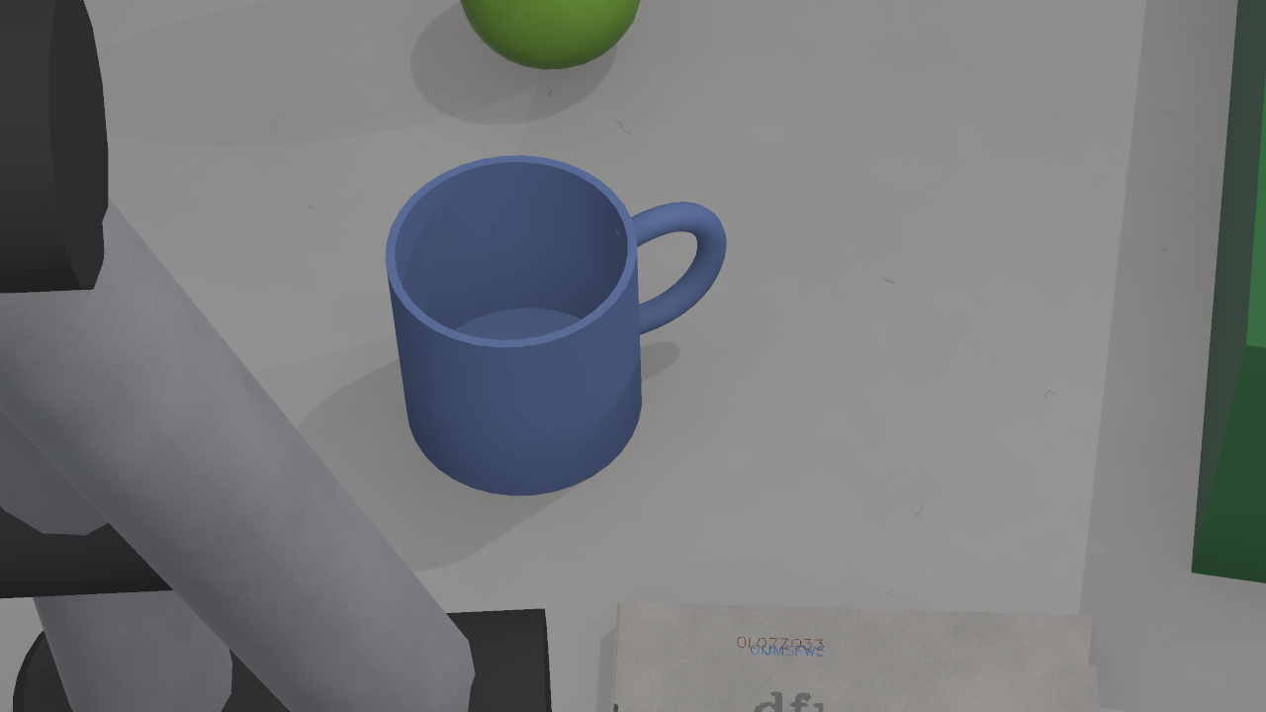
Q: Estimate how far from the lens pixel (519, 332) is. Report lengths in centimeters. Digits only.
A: 97.9
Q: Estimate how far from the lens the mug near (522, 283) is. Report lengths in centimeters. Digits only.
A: 97.5
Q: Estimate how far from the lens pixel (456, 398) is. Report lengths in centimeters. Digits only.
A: 90.6
